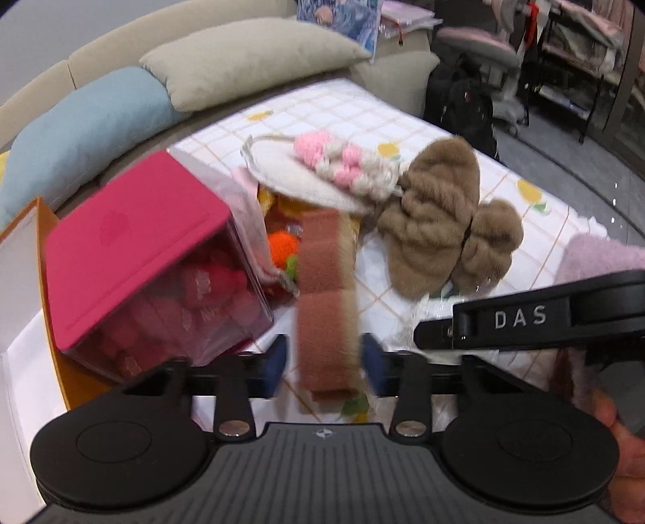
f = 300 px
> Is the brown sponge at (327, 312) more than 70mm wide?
no
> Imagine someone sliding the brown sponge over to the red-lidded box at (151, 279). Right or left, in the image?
left
